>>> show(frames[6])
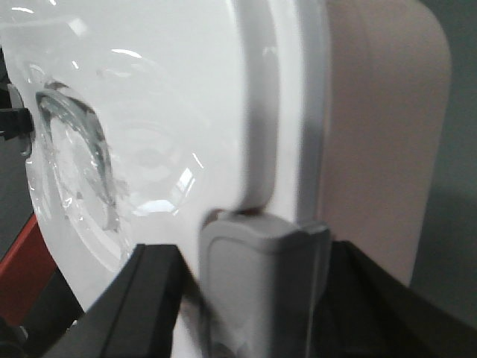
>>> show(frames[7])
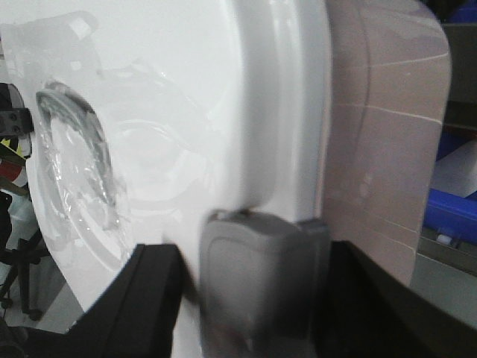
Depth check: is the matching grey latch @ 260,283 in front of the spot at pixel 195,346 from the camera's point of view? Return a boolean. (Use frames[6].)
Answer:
true
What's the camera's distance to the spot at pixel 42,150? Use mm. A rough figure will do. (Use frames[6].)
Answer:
243 mm
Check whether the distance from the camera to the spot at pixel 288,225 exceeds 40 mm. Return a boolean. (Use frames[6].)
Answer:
true
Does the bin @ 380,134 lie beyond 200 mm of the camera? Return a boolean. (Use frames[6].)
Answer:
false
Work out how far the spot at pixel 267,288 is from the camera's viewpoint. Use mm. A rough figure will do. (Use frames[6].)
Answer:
80 mm
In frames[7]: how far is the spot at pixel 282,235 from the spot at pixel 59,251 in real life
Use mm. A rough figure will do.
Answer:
247 mm
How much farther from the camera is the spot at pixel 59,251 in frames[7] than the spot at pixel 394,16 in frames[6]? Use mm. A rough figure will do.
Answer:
180 mm
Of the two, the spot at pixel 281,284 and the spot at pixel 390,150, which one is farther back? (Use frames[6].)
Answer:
the spot at pixel 390,150
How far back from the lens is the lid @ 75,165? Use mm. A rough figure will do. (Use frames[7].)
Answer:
173 mm
